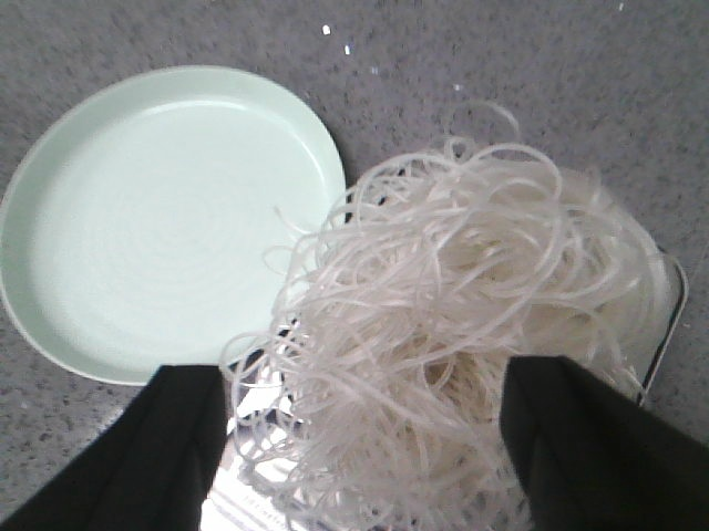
How much greater is the camera distance to pixel (x=660, y=163) than to pixel (x=177, y=430)? [centimetres] No need to be exact. Return JSON. -> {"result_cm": 21}
Could you check if pixel (x=22, y=481) is closer to the camera than 55 centimetres? Return JSON. -> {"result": true}
How far back from the lens is pixel (x=39, y=379)? [centimetres] No need to be exact. Return JSON. -> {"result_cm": 27}
How far does pixel (x=234, y=168) lie from the point of view of this shot? [centimetres] No need to be exact. Return JSON. -> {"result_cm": 31}
